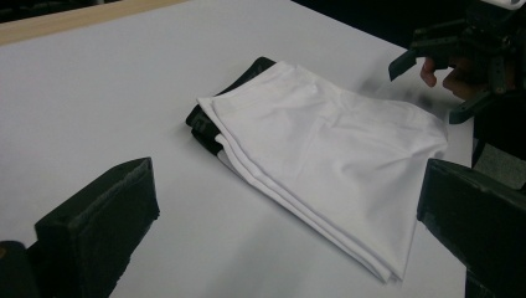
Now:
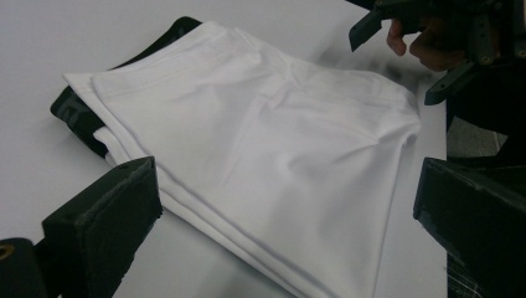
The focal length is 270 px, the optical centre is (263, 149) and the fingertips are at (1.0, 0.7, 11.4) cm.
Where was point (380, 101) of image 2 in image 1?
[413, 125]
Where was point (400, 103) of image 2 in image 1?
[430, 127]
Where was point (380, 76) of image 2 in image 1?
[414, 106]
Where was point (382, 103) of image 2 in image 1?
[415, 127]
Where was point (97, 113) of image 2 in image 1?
[216, 124]
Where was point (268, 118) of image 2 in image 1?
[326, 134]
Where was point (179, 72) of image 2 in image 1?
[260, 98]
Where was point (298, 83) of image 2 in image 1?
[346, 109]
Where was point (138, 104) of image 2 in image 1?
[235, 120]
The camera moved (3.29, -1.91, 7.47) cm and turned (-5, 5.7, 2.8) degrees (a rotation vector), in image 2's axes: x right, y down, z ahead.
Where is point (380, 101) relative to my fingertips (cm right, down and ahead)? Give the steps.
Same point in image 1: (413, 125)
Lens distortion: small
Corrected for the turn = (413, 125) rotated by (5, -5.7, -2.8) degrees = (379, 96)
Shift in y = 96 − 101 = -5 px, too small to triangulate
Depth ≈ 24.2 cm
Right of the camera = (x − centre x) × depth ÷ focal length = (380 − 263) × 24.2 ÷ 270 = 10.5 cm
Down from the camera = (y − centre y) × depth ÷ focal length = (101 − 149) × 24.2 ÷ 270 = -4.3 cm
Offset = (right, down, depth) − fingertips = (10.5, -4.3, 24.2) − (1.0, 0.7, 11.4) = (9.5, -5.0, 12.8) cm
Would closing now pinch that exact spot? no
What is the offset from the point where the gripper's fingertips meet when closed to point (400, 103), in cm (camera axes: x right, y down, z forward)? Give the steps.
Same point in image 1: (430, 127)
Lens distortion: small
Corrected for the turn = (430, 127) rotated by (5, -5.7, -2.8) degrees = (395, 98)
Shift in x = 395 − 400 = -5 px, too small to triangulate
Depth ≈ 23.9 cm
Right of the camera = (x − centre x) × depth ÷ focal length = (400 − 263) × 23.9 ÷ 270 = 12.1 cm
Down from the camera = (y − centre y) × depth ÷ focal length = (103 − 149) × 23.9 ÷ 270 = -4.1 cm
Offset = (right, down, depth) − fingertips = (12.1, -4.1, 23.9) − (1.0, 0.7, 11.4) = (11.1, -4.8, 12.5) cm
Would closing now pinch that exact spot? no
